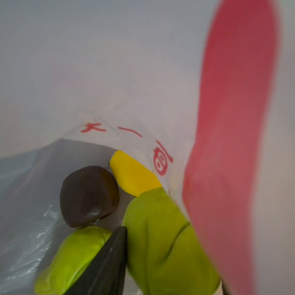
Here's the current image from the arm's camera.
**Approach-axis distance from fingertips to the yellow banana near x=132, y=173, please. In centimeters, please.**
About 8.4 cm along the axis.

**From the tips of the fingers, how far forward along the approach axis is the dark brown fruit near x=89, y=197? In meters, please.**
0.065 m or so.

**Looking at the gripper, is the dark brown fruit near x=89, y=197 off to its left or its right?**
left

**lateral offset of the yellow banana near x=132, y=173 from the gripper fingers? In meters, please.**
Roughly 0.041 m to the left for the yellow banana near x=132, y=173.

